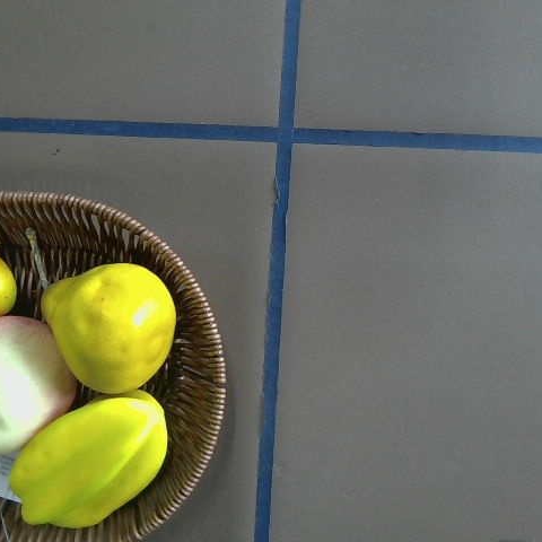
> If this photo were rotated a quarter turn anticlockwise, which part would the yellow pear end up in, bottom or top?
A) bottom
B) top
A)
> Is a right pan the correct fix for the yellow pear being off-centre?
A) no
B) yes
A)
